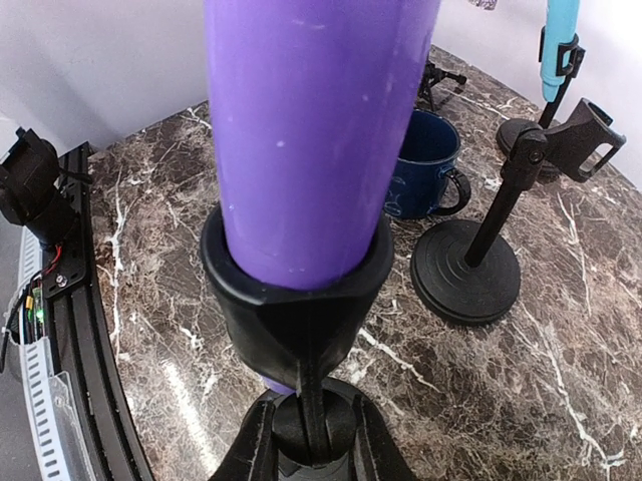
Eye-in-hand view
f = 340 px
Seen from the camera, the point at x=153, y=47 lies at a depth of 17.9 in.
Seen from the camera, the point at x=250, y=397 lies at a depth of 10.1 in.
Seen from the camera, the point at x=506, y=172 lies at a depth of 7.9 in.
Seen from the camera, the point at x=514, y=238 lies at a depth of 12.8 in.
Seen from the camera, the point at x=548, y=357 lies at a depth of 9.8 in.
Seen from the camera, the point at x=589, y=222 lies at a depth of 13.0 in.
